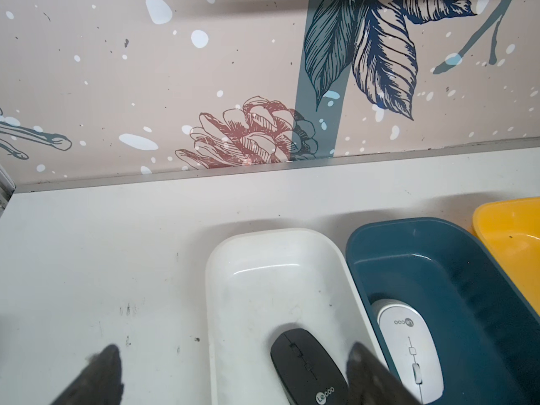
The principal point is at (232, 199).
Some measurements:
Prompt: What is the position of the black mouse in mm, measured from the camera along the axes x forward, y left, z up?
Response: (280, -81, -173)

